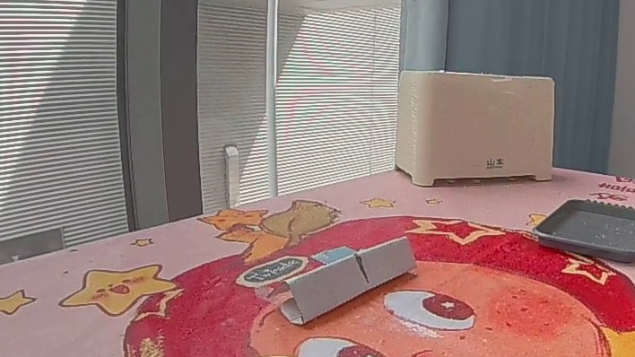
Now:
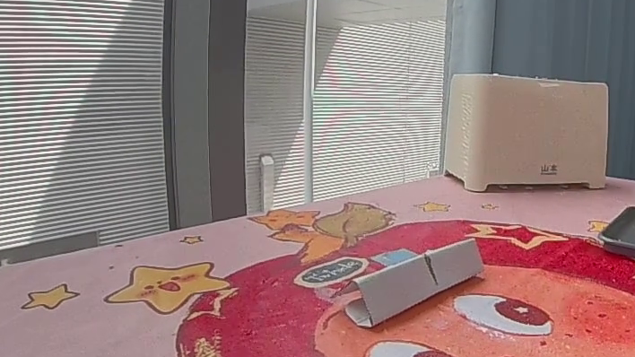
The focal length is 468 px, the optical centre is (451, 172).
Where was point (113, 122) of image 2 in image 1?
[72, 117]
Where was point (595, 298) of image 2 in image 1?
[521, 292]
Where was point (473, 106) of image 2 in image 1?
[420, 102]
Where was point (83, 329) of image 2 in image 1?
[40, 332]
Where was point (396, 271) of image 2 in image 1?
[330, 270]
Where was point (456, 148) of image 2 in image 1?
[406, 143]
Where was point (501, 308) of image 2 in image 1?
[428, 303]
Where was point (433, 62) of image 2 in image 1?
[397, 51]
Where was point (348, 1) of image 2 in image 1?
out of view
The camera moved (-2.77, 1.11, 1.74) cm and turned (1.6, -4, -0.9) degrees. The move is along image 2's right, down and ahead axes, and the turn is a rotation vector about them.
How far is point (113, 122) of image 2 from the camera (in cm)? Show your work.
Same point in image 1: (72, 117)
Lens distortion: too large to triangulate
Depth by eye ≈ 67.2 cm
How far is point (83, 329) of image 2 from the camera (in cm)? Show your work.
Same point in image 1: (40, 332)
Lens distortion: too large to triangulate
Depth by eye ≈ 21.4 cm
